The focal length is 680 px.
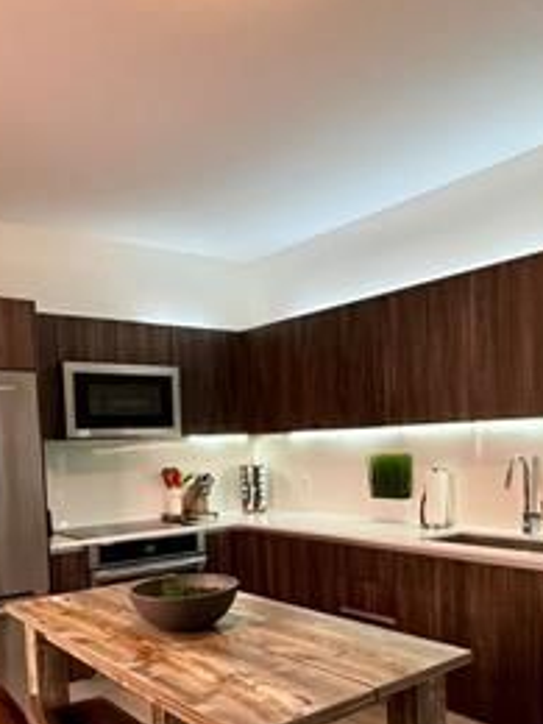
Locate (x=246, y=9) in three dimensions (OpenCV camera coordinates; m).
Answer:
(-0.08, -1.08, 2.44)

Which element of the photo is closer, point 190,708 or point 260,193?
point 190,708

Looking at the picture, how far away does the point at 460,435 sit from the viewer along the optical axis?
386cm

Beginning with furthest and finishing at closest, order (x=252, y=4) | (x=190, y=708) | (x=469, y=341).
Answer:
1. (x=469, y=341)
2. (x=252, y=4)
3. (x=190, y=708)

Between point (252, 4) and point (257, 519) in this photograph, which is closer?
point (252, 4)

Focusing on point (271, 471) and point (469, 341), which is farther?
point (271, 471)

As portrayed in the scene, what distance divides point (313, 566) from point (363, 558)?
0.43m

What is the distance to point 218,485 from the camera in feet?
16.8

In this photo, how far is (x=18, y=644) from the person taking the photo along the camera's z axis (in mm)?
3392

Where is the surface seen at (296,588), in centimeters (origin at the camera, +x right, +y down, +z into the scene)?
(15, 141, 397)

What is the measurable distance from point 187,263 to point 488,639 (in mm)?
3501

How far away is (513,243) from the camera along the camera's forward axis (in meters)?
3.77

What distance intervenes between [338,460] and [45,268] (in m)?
2.28

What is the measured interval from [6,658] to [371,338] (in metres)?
2.66

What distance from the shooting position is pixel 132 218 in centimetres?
448

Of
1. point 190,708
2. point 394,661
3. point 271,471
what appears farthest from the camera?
point 271,471

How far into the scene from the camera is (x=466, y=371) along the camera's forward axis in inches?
136

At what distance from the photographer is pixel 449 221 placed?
4139 mm

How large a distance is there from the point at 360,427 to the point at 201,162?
5.50ft

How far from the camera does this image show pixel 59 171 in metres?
3.69

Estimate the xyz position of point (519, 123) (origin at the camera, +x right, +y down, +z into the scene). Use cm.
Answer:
(114, -104, 340)

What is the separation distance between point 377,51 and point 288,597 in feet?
9.48

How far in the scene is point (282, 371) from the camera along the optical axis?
4.67 m
